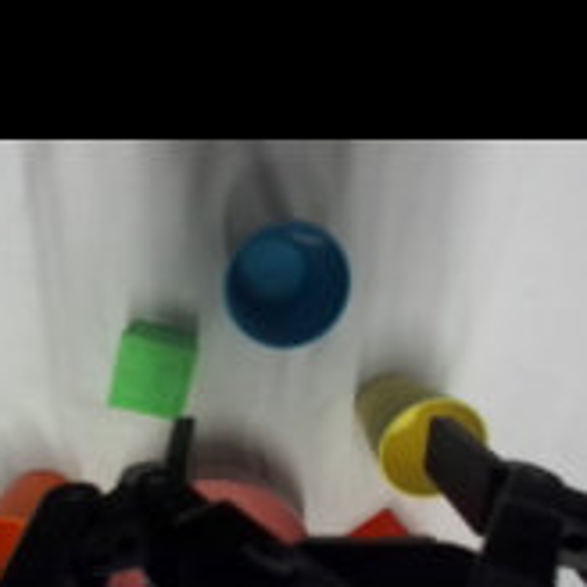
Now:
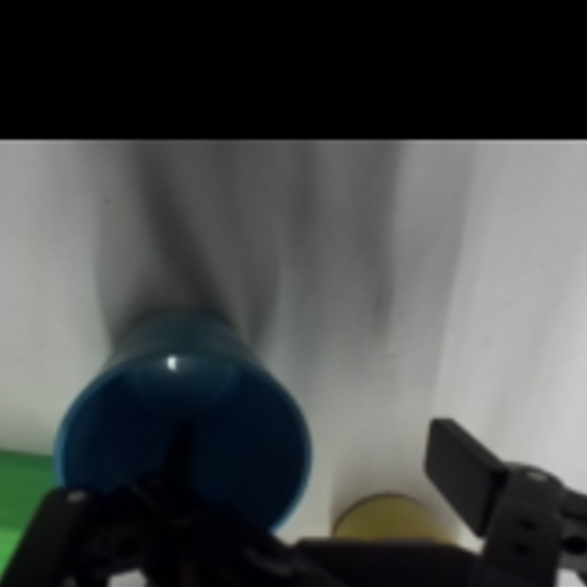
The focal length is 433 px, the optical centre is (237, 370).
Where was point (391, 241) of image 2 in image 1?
[398, 197]
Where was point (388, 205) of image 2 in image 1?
[396, 175]
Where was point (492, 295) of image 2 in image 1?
[461, 234]
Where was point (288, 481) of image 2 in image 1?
[338, 306]
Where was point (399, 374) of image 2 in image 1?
[403, 284]
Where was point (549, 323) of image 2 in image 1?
[500, 255]
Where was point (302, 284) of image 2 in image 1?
[344, 221]
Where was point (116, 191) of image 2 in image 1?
[242, 162]
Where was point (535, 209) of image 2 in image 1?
[485, 181]
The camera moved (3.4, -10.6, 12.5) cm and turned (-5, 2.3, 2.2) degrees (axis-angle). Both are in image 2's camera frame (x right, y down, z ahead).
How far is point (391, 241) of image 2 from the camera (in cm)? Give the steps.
Same point in image 1: (398, 197)
Lens distortion: small
Corrected for the turn = (398, 197) rotated by (5, -2.3, -2.2) degrees = (377, 148)
Disparity in y = 148 - 241 = -93 px
Pixels from centre = 148 - 370 = -222 px
Depth = (focal length * move down - pixels from centre * move ahead) / disparity = (433 * (-10.6) - (-222) * 12.5) / (-93) = (-4589.8 - (-2775)) / (-93) = -1814.8 / (-93) = 19.5 cm
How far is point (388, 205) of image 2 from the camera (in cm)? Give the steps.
Same point in image 1: (396, 175)
Lens distortion: small
Corrected for the turn = (396, 175) rotated by (5, -2.3, -2.2) degrees = (375, 125)
Disparity in y = 125 - 205 = -80 px
Pixels from centre = 125 - 370 = -245 px
Depth = (focal length * move down - pixels from centre * move ahead) / disparity = (433 * (-10.6) - (-245) * 12.5) / (-80) = (-4589.8 - (-3062.5)) / (-80) = -1527.3 / (-80) = 19.1 cm
